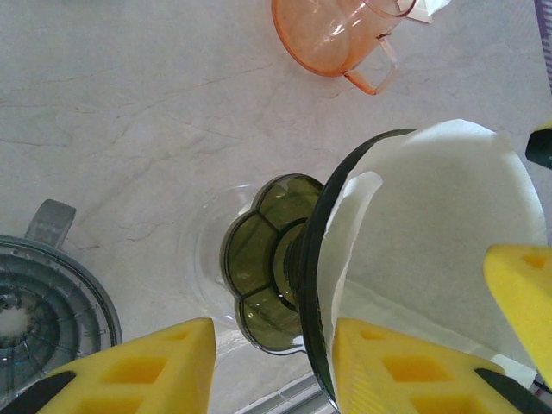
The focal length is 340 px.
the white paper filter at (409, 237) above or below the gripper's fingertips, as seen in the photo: above
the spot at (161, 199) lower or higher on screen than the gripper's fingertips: higher
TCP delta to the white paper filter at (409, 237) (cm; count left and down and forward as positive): -5.6, -0.1, 5.1
